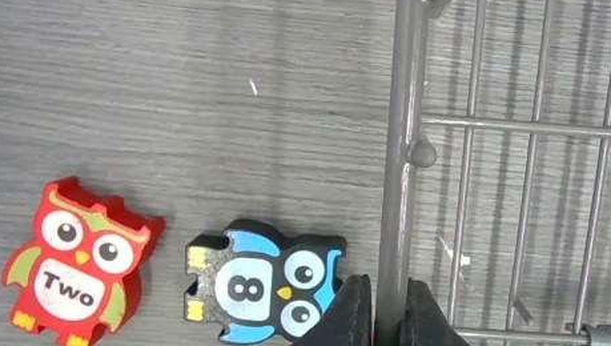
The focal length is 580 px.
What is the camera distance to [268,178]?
26.7cm

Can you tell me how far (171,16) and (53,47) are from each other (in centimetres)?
5.3

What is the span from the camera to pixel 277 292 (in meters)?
0.255

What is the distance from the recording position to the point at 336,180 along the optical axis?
0.866 feet

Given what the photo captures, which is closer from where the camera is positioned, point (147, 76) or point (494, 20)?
point (494, 20)

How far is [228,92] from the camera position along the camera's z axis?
26.4cm

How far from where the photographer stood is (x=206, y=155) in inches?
10.59

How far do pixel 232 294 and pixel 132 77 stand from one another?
10.4 cm

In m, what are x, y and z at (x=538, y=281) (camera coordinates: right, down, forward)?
(0.111, 0.052, 0.260)

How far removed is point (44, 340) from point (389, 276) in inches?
9.25

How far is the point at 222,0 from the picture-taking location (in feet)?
0.849

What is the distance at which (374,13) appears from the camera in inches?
9.92

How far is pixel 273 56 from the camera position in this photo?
0.260 meters

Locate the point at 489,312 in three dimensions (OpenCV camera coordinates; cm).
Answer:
(8.9, 6.7, 26.5)

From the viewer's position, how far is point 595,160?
249 mm

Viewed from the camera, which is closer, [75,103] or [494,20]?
[494,20]

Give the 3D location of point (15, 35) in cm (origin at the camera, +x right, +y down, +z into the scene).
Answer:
(-12.2, -5.8, 27.1)

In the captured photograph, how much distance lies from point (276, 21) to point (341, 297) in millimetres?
163

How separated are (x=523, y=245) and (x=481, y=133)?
5.6cm
